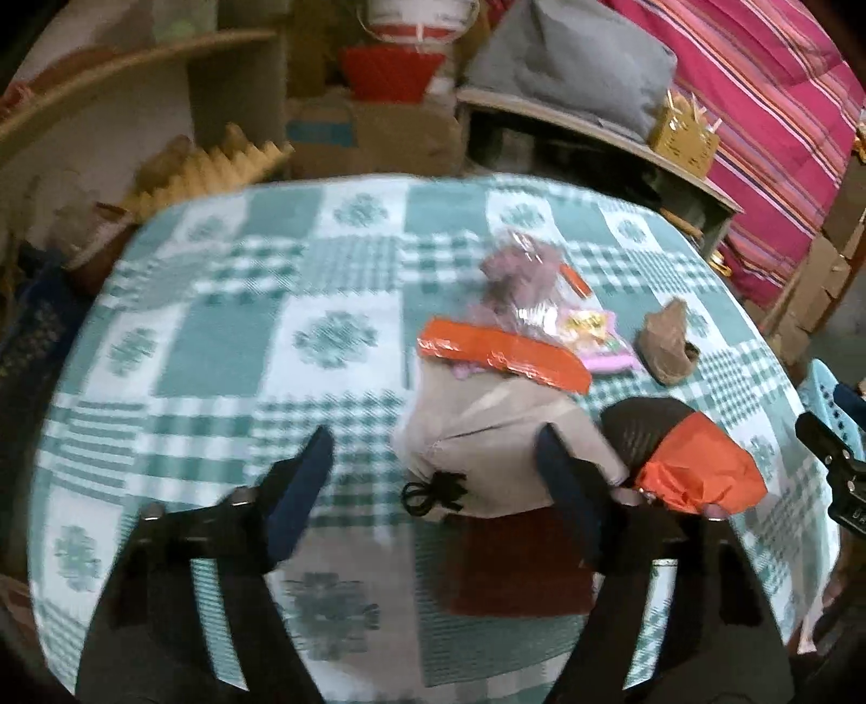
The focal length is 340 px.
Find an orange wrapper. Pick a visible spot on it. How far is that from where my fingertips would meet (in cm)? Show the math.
Where the fingertips would meet: pixel (432, 432), depth ≈ 13.1 cm
Orange wrapper: pixel (504, 355), depth ≈ 15.3 cm
Forward = object depth - fingertip depth = 15.3 - 13.1 = 2.2 cm
Right of the fingertips ≈ 3.3 cm
Down from the fingertips ≈ -3.0 cm
Straight-line distance = sqrt(forward^2 + right^2 + down^2) = sqrt(2.2^2 + 3.3^2 + (-3.0)^2) = 5.0 cm
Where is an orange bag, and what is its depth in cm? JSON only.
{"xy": [704, 477], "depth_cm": 9.2}
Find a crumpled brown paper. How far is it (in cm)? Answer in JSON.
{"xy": [669, 347], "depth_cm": 18.0}
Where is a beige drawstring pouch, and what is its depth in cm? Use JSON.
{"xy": [487, 434], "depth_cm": 12.1}
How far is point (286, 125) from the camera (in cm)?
52.5
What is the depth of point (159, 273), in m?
0.211
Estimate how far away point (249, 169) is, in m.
0.461
